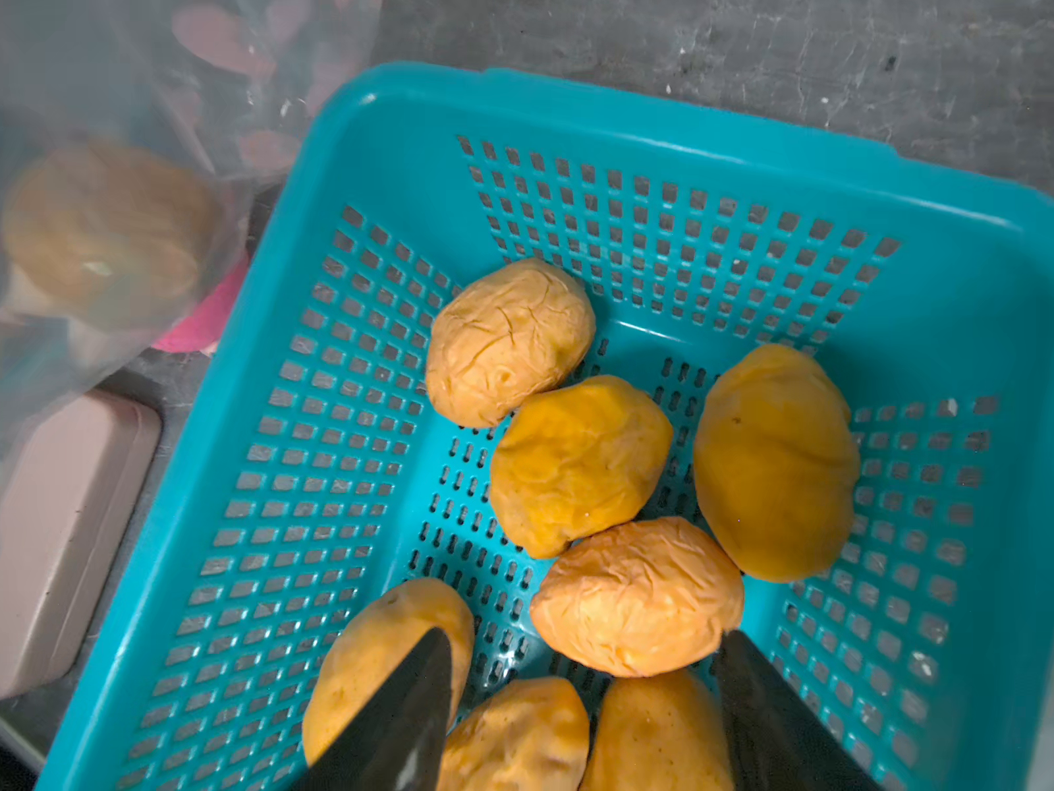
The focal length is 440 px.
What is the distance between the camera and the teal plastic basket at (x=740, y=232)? 15.6 centimeters
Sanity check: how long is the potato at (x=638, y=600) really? 8.3 centimeters
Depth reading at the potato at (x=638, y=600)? 16.5 centimeters
